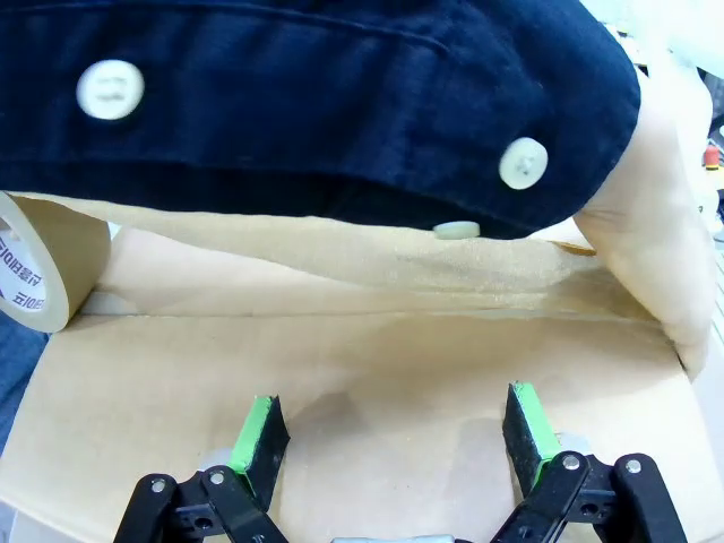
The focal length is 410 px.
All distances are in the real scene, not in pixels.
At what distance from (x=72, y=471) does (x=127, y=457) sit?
39mm

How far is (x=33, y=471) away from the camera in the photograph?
13.8 centimetres

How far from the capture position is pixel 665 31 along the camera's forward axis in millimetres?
383

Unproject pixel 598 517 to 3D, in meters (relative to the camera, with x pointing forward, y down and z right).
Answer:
(0.078, 0.060, 0.059)

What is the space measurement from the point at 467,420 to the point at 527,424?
3.4cm

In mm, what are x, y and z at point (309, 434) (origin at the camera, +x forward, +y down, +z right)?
(148, 60, -20)

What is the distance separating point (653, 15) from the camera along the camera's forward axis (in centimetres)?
39.0

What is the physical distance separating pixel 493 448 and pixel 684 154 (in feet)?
1.997

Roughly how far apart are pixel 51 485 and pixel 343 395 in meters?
0.148

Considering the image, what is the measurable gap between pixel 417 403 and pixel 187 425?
0.303 feet

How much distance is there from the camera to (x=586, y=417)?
0.133 metres

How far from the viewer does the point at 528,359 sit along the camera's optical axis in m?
0.156

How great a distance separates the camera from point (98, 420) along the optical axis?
6.23 inches

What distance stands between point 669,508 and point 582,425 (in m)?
0.070

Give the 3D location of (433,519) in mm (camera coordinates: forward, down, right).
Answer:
(115, 78, 23)

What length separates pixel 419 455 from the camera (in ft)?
0.436

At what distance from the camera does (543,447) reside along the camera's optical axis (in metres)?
0.099

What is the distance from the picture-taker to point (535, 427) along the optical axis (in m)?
0.106
